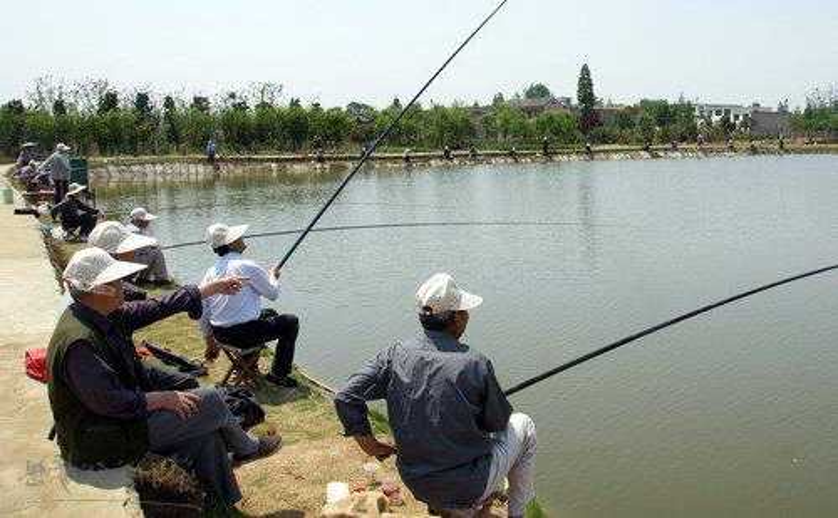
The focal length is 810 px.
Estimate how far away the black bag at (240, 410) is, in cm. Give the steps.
Endpoints: (228, 386), (255, 426)
Physical size ≈ 31.5 cm
Size in pixels = sqrt((255 - 228)^2 + (426 - 386)^2) = 48 px
Depth = focal length * physical size / size in pixels = 810 * 31.5 / 48 = 531.6 cm
